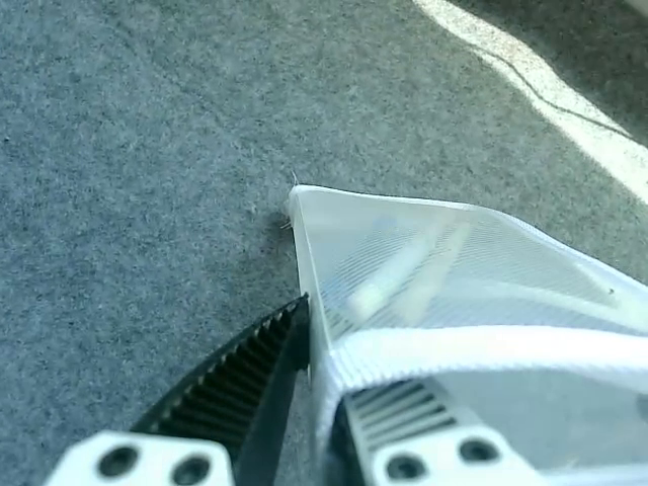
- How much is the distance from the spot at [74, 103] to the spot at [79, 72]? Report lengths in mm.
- 24 mm.
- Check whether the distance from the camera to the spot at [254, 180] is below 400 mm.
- Yep.
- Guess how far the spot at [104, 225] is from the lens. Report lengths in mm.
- 286 mm.
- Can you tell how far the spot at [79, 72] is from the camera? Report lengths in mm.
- 311 mm.
